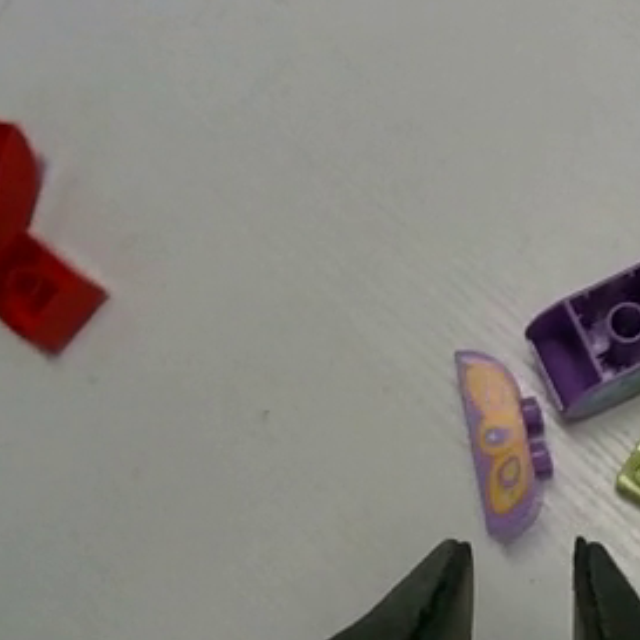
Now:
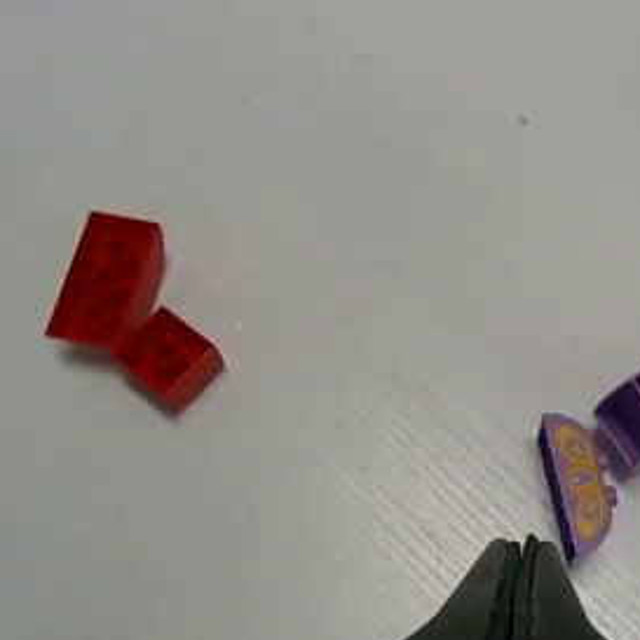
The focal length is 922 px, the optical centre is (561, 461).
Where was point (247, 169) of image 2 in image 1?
[134, 43]
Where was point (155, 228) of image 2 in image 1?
[13, 130]
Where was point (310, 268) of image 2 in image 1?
[205, 165]
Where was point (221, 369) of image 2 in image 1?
[103, 298]
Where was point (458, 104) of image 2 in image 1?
out of view
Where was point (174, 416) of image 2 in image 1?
[54, 354]
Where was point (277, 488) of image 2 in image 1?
[166, 440]
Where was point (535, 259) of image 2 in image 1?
[477, 137]
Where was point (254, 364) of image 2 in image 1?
[144, 288]
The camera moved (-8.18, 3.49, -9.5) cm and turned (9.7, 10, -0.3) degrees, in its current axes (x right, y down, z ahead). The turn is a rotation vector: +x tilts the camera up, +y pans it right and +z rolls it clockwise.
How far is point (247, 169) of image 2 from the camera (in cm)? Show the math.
Match in image 1: (134, 43)
Lens distortion: small
Without the rotation = (134, 43) rotated by (-9.7, -10, 0.3) degrees = (-43, 186)
Shift in x = -43 - 247 = -290 px
Pixels from centre = -43 - 561 = -604 px
Depth = (focal length * move right - pixels from centre * move ahead) / shift = (922 * (-8.18) - (-604) * (-9.5)) / (-290) = (-7541.96 - 5738) / (-290) = -13279.96 / (-290) = 45.8 cm
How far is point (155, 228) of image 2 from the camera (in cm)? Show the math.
Match in image 1: (13, 130)
Lens distortion: too large to triangulate
Estimated depth: about 41.3 cm
